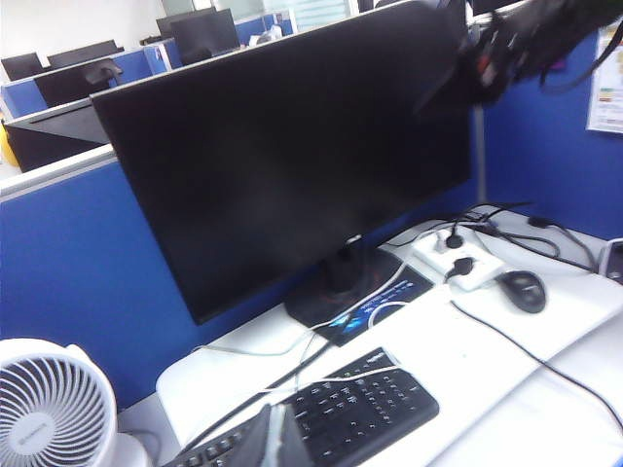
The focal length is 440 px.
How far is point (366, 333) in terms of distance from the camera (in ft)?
2.601

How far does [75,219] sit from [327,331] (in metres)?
0.453

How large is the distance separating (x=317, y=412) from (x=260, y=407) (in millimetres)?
109

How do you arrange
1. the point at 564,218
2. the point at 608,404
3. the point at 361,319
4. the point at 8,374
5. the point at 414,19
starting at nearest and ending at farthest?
the point at 8,374
the point at 608,404
the point at 414,19
the point at 361,319
the point at 564,218

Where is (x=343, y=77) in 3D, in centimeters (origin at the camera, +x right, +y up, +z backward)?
(3.5, 24.1, -67.8)

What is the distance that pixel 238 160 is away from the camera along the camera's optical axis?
0.627m

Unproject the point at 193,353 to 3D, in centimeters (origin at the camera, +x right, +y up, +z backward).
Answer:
(-24.4, -22.9, -85.2)

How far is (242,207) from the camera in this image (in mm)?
657

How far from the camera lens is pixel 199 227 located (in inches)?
24.77

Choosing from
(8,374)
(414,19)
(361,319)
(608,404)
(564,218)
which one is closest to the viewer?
(8,374)

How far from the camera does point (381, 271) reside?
93.1 centimetres

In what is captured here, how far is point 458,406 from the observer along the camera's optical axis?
24.58 inches

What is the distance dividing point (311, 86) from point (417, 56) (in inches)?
8.26

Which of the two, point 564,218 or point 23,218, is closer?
point 23,218

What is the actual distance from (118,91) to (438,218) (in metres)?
0.797

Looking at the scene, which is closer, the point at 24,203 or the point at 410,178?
the point at 24,203

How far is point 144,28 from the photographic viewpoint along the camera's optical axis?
3777mm

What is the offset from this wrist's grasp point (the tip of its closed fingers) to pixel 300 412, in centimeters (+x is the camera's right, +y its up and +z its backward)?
(-2.0, -22.2, -55.3)

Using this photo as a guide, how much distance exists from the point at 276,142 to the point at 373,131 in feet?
0.597

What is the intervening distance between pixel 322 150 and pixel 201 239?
0.233 metres

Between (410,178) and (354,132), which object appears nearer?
(354,132)

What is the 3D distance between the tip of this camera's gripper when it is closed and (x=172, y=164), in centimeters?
53.5

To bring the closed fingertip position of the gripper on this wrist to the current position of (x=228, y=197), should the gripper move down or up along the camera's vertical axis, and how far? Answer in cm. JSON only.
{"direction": "up", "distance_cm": 9.1}

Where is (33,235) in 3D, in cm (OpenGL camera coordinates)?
(-41.4, -0.2, -64.2)

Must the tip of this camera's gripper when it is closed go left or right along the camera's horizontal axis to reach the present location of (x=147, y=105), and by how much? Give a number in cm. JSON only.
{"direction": "left", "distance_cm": 20.1}

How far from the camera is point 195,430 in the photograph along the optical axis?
2.261ft

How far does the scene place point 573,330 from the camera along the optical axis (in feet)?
2.277
